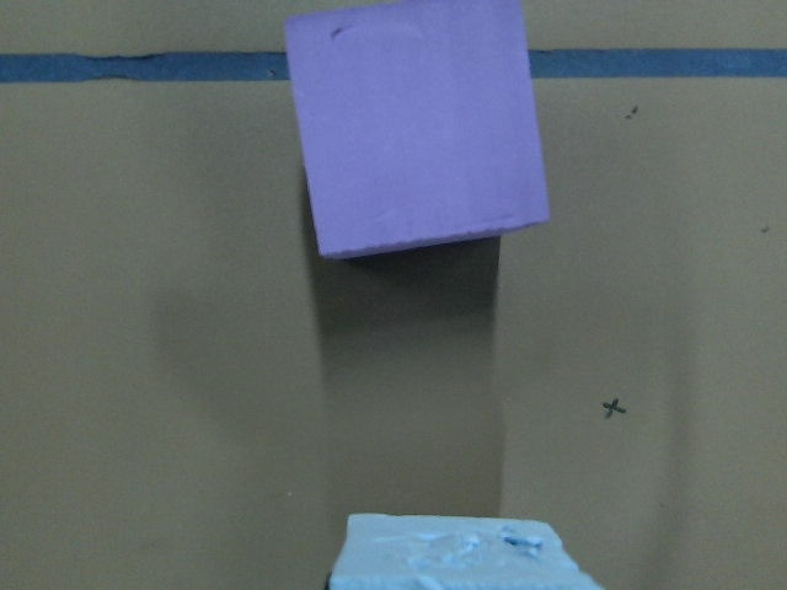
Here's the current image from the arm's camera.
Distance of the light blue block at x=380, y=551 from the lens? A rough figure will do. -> 14 cm
